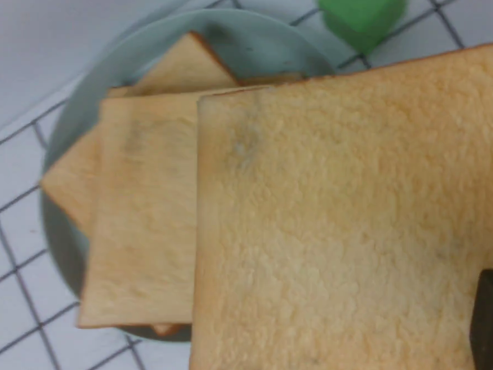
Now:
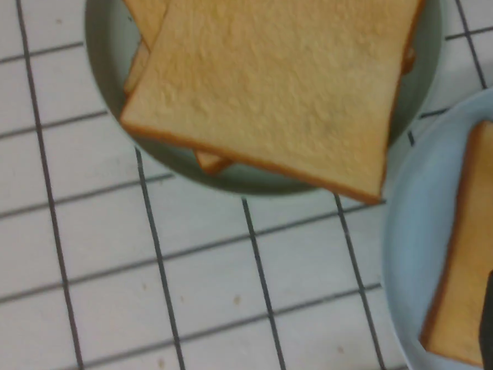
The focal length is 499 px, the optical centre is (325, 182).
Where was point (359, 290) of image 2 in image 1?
out of view
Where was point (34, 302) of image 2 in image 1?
out of view
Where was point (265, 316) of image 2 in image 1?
out of view
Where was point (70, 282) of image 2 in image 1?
out of view
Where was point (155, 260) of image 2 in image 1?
out of view
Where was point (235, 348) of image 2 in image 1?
out of view
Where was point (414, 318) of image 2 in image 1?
out of view
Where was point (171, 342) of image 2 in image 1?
out of view
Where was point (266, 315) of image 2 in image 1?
out of view
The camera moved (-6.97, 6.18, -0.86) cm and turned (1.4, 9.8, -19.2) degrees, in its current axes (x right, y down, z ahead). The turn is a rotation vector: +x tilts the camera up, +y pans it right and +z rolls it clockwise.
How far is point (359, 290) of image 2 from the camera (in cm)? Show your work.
Same point in image 1: out of view, so can't triangulate
Estimated depth: about 26.7 cm
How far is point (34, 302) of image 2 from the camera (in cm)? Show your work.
Same point in image 1: out of view, so can't triangulate
Estimated depth: about 25.8 cm
